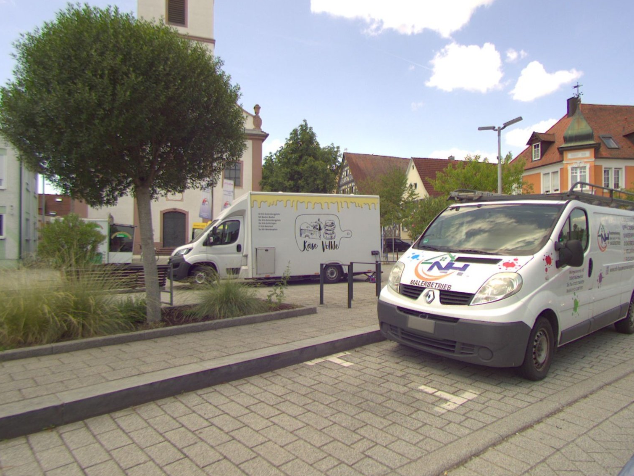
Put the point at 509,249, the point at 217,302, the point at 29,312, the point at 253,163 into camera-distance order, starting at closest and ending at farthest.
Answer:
the point at 509,249 → the point at 29,312 → the point at 217,302 → the point at 253,163

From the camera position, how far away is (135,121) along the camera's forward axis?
5.16 metres

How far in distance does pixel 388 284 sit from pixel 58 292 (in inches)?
156

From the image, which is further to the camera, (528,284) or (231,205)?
(231,205)

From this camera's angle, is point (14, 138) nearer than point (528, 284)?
No

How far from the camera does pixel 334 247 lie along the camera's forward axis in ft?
43.7

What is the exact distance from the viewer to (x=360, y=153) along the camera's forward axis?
221 feet

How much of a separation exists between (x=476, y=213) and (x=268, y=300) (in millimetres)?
4136

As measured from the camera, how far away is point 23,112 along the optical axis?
501 cm

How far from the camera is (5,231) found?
20.4 m

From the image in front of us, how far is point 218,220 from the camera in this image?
12.2 metres

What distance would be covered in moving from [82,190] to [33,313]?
72.1 inches

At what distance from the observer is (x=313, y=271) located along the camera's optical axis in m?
13.0

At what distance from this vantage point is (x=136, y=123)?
5304mm

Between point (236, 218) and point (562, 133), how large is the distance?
34002mm

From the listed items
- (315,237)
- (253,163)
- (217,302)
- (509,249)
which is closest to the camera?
(509,249)

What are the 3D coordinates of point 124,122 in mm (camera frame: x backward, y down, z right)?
(-5043, -1334, -2303)

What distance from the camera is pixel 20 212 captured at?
70.8 feet

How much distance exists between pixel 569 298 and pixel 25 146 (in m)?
6.81

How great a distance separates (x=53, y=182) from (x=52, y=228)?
8493mm

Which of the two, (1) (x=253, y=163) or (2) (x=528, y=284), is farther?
(1) (x=253, y=163)

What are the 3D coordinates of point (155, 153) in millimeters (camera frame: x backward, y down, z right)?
(-7308, -1422, -2816)

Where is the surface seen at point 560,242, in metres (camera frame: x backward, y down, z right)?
(-4.53, 0.05, 2.67)
